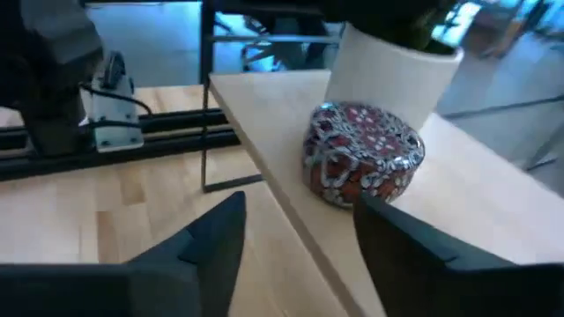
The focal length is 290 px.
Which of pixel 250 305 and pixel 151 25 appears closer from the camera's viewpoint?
pixel 250 305

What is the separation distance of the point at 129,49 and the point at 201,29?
4.126 feet

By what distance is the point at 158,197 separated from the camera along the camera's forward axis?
31.6cm

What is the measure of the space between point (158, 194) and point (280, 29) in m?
1.912

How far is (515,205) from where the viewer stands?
184mm

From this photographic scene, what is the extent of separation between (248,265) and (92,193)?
0.186 meters

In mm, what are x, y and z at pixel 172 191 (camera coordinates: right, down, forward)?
(-123, 37, 326)

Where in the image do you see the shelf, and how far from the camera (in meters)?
(263, 114), 0.206 meters

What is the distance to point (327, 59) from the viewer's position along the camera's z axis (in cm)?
209.5

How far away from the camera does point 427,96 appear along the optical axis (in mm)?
175

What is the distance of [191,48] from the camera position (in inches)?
98.98

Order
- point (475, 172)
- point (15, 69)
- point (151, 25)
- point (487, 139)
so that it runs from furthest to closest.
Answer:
1. point (151, 25)
2. point (487, 139)
3. point (15, 69)
4. point (475, 172)

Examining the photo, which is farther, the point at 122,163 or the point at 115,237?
the point at 122,163

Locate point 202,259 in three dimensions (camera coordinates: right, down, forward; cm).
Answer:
(-1.7, 2.1, 6.0)

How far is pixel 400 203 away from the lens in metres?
0.166

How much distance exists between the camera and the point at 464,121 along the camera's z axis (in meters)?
2.517

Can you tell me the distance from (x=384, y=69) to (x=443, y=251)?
12.6 cm

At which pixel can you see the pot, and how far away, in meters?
(387, 65), 0.163 meters

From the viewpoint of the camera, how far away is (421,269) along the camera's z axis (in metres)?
0.065

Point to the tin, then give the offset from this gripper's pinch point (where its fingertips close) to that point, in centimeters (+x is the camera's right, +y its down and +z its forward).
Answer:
(361, 154), offset (2.7, -2.0, 2.3)
